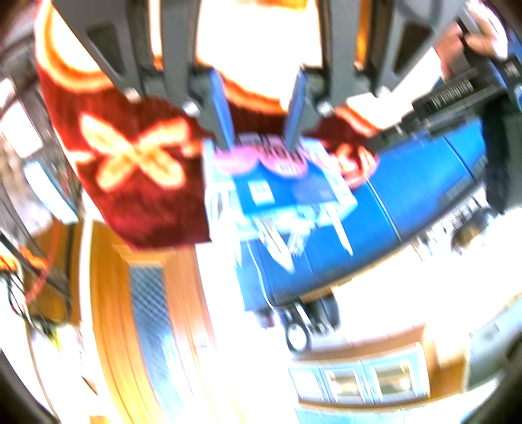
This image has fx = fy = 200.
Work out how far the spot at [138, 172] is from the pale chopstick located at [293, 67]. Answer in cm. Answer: Roughly 24.6 cm.
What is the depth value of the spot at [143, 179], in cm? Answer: Roughly 25.8 cm.
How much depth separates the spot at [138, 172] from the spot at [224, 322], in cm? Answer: Roughly 100.6 cm.
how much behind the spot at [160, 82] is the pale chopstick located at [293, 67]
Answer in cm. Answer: Roughly 11.4 cm.
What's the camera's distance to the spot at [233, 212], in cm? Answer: Roughly 25.6 cm.
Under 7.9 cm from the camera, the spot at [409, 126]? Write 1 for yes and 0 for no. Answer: 0
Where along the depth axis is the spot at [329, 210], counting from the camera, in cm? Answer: Roughly 29.5 cm.
